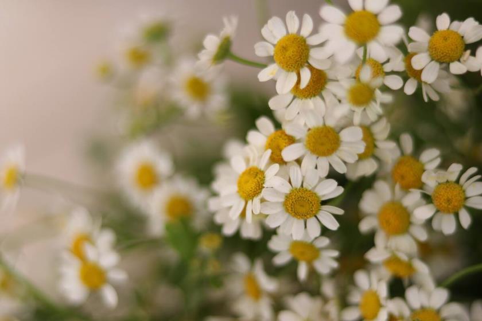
Operator: Any idea how wide the chamomile flower near column 291, row 52 is?
Robot: 2.0 centimeters.
Operator: Which has the larger distance to the camera, the yellow flower center near column 361, row 26 or the green stem near column 245, row 61?
A) the yellow flower center B) the green stem
Robot: B)
Operator: Camera distance of the chamomile flower near column 291, row 52?
A) 3.7 centimeters B) 8.1 centimeters C) 17.8 centimeters
Robot: C)
